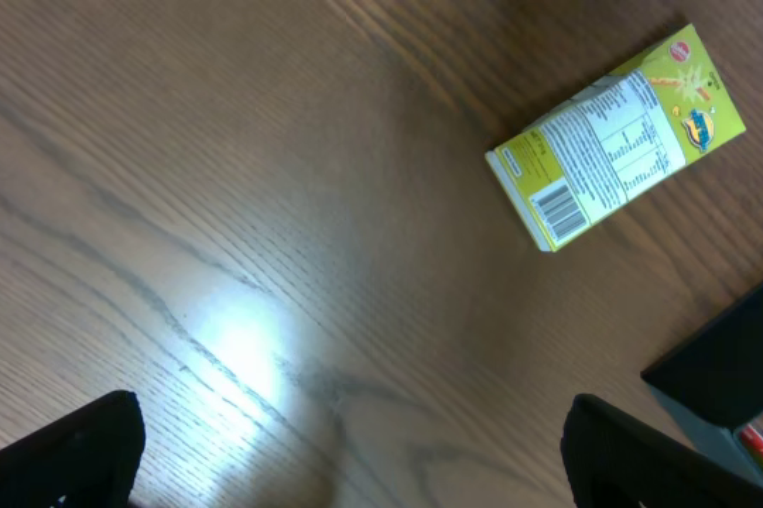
> Estimate how far from the lens the yellow packet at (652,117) is.
Maybe 28.7 centimetres.
> how far left-right is the yellow packet relative to the hand
Around 19.2 centimetres to the right.
